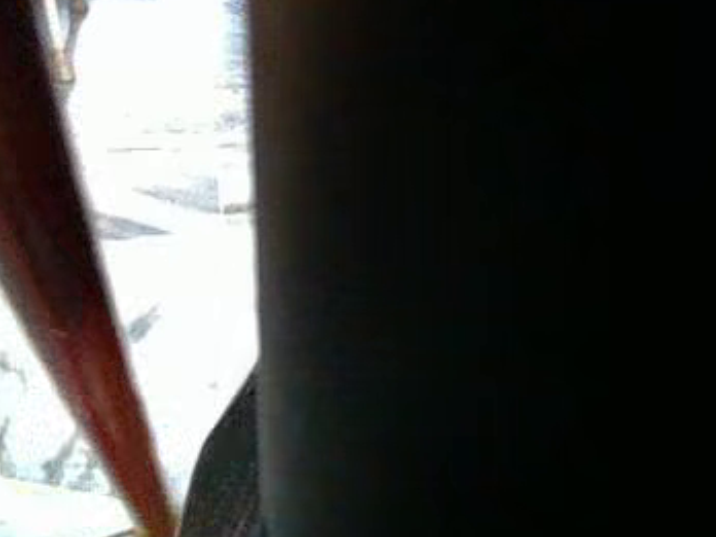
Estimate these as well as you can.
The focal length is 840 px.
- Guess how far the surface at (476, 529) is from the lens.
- Approximately 6.6 cm
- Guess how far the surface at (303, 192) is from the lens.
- Approximately 6.3 cm
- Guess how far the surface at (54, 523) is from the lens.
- Approximately 97.8 cm
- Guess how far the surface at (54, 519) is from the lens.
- Approximately 98.0 cm
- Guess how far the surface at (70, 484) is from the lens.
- Approximately 102.4 cm
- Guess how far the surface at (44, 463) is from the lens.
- Approximately 104.8 cm
